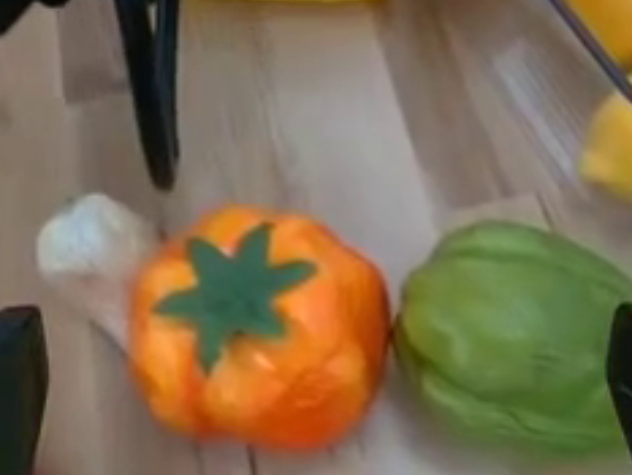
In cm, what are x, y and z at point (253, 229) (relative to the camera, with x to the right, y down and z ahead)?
(-1.9, -0.3, 26.7)

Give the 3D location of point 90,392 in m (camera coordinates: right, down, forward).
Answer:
(-0.080, 0.055, 0.309)

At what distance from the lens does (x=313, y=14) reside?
1.211 feet

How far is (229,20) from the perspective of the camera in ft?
1.22

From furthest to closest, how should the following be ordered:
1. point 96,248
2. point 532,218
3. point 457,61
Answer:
point 457,61
point 532,218
point 96,248

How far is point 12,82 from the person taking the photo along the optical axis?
1.199ft

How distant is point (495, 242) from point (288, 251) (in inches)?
2.39

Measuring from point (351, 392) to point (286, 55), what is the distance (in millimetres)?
161

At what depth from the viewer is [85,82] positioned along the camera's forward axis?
36.3 cm

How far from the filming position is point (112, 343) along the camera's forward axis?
316 millimetres

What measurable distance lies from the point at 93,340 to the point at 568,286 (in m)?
0.17

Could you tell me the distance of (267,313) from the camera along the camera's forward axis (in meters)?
0.25

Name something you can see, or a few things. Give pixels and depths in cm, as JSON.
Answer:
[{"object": "green chayote", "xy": [535, 335], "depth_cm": 25.0}, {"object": "orange tomato", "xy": [259, 346], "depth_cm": 24.7}]

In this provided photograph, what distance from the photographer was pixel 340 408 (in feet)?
0.84

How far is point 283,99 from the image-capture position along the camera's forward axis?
13.90 inches

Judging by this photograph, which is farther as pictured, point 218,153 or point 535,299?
point 218,153

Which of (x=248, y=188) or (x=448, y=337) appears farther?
(x=248, y=188)

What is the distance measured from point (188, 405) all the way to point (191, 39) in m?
0.17
